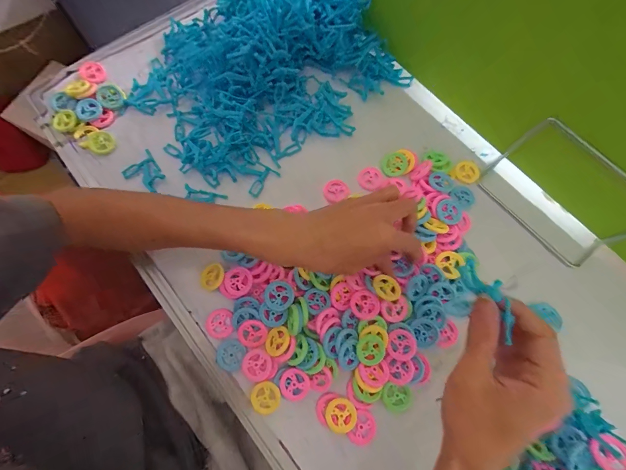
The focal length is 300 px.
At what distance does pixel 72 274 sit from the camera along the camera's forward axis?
636 mm

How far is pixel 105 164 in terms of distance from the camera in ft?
1.215

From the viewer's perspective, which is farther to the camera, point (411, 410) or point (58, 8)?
point (58, 8)

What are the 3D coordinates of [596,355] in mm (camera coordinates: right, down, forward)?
(356, 151, 378)

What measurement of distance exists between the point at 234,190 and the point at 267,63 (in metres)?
0.154

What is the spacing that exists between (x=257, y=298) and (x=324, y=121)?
23.0 centimetres

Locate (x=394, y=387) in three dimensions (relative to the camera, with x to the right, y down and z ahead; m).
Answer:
(0.082, 0.153, 0.301)

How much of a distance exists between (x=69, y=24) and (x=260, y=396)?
111.2 centimetres

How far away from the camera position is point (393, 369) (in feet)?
0.993

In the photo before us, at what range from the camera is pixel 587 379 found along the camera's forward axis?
37.3cm

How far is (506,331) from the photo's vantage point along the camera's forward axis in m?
0.209

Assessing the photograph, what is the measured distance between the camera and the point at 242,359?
30.4 cm

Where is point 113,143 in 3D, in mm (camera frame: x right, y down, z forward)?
(-251, -114, 378)

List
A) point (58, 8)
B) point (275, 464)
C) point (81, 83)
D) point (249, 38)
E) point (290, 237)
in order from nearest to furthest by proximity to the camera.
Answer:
point (290, 237) < point (275, 464) < point (249, 38) < point (81, 83) < point (58, 8)

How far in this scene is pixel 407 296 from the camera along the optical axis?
318 mm

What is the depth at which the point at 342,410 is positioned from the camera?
11.44 inches

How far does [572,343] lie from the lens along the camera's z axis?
0.394 metres

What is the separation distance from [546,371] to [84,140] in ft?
1.694

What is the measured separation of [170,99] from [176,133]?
5.1 centimetres

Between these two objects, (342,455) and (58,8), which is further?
(58,8)

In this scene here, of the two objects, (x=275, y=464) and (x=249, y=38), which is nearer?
(x=275, y=464)

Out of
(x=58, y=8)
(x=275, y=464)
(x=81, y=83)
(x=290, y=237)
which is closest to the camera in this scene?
(x=290, y=237)

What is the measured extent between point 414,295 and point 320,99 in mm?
267
